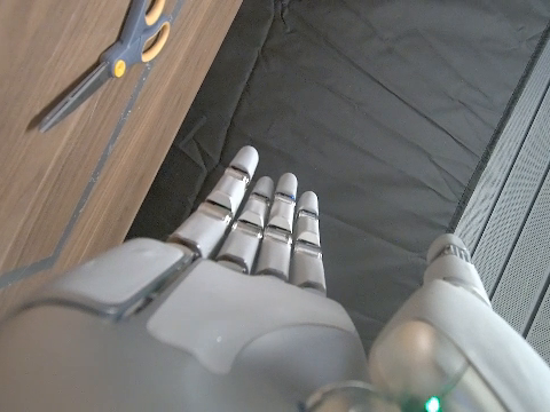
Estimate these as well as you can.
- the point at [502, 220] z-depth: 129.1 cm.
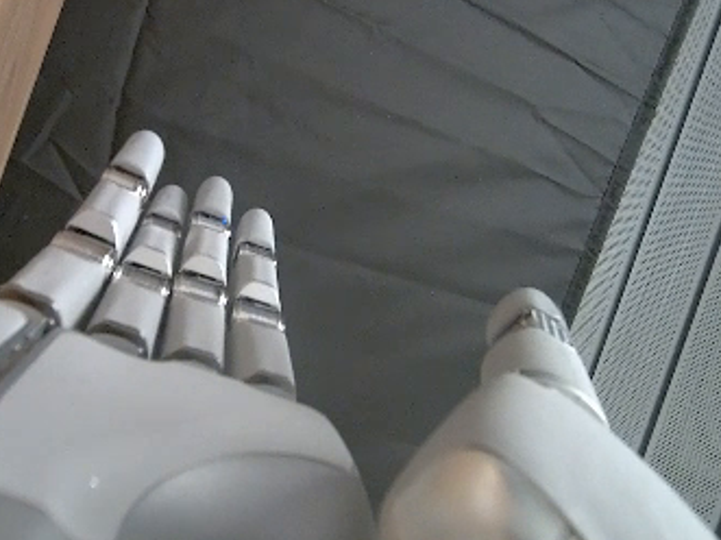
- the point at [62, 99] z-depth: 49.3 cm.
